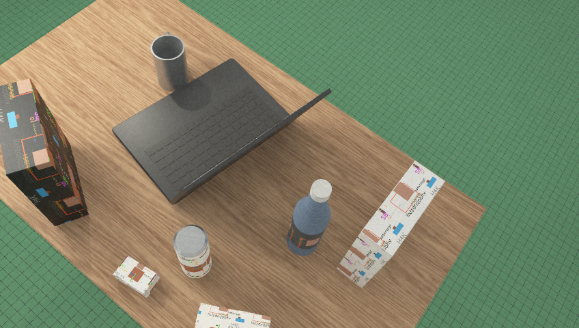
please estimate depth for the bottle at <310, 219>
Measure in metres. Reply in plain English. Maybe 0.74 m.
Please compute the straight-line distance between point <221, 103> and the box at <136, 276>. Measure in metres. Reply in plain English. I'd say 0.39 m.
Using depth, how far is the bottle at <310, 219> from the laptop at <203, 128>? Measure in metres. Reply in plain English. That's roughly 0.35 m.
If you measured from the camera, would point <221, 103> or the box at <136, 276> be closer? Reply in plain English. It's the box at <136, 276>.
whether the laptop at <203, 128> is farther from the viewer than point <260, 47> No
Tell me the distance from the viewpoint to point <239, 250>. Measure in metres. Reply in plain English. 0.87 m, roughly.
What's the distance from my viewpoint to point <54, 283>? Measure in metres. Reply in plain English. It's roughly 1.66 m from the lens.
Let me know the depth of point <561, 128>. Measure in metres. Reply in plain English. It's about 2.20 m away.
